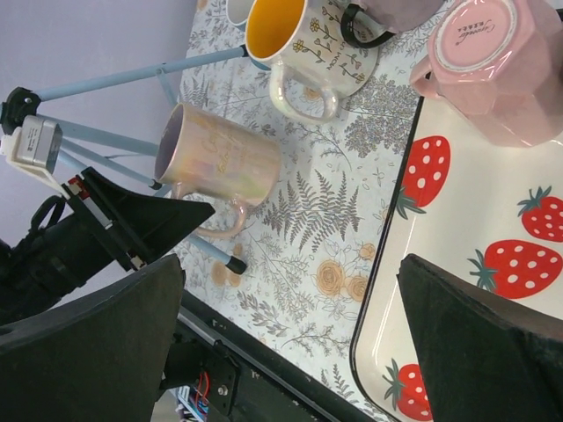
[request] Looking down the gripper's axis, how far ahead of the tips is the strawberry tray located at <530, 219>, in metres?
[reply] 0.102 metres
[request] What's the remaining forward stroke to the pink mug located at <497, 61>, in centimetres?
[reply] 12.2 centimetres
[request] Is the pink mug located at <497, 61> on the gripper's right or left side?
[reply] Right
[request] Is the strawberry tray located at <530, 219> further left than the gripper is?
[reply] No
